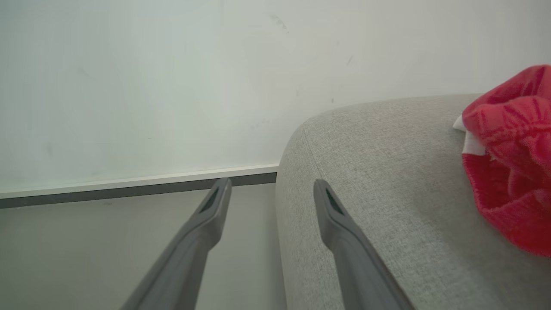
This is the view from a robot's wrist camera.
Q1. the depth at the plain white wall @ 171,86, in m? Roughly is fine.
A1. The camera is 0.47 meters from the plain white wall @ 171,86.

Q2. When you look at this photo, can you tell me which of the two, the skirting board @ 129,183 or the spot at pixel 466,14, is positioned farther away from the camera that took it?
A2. The skirting board @ 129,183 is further away.

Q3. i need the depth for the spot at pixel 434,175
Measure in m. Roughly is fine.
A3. It's about 0.16 meters away.

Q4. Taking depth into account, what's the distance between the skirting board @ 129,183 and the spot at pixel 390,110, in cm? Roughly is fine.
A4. They're about 69 centimeters apart.

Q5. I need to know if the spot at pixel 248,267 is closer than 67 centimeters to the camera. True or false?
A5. true

